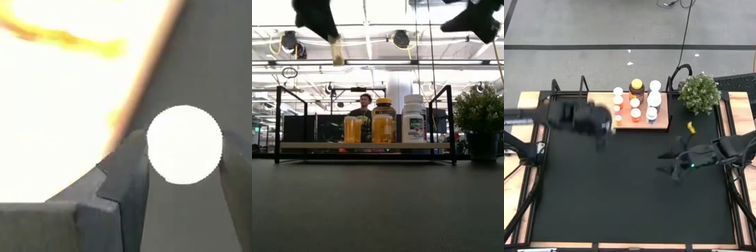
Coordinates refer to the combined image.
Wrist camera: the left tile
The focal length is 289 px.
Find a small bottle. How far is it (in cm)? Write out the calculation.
Position in the image: (184, 143)
Edge pixels: (184, 105), (184, 184)
Size in the image = 184 - 105 = 79 px
Physical size: about 2.6 cm
Depth = focal length * physical size / size in the image = 289 * 2.6 / 79 = 9.5 cm
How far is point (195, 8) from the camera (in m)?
0.395
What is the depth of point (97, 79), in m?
0.328
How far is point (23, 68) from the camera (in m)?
0.337
